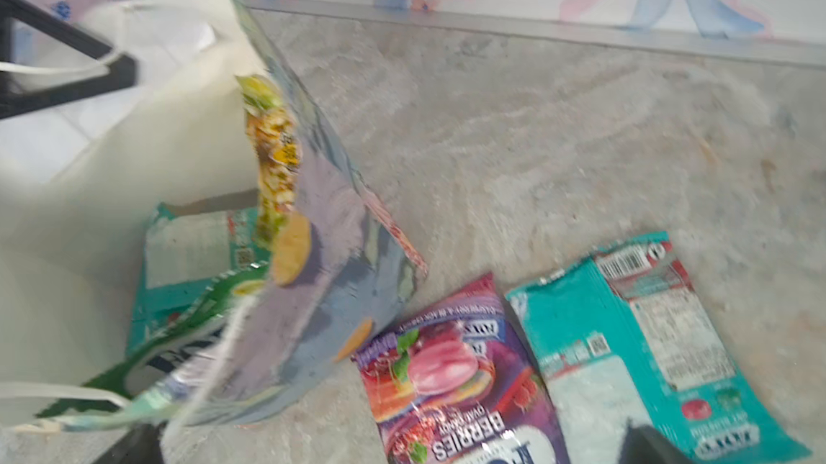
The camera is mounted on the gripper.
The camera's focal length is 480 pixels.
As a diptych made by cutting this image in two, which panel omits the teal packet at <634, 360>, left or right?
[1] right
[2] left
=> 2
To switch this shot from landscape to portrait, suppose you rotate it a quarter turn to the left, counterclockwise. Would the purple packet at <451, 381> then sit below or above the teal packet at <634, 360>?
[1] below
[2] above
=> 1
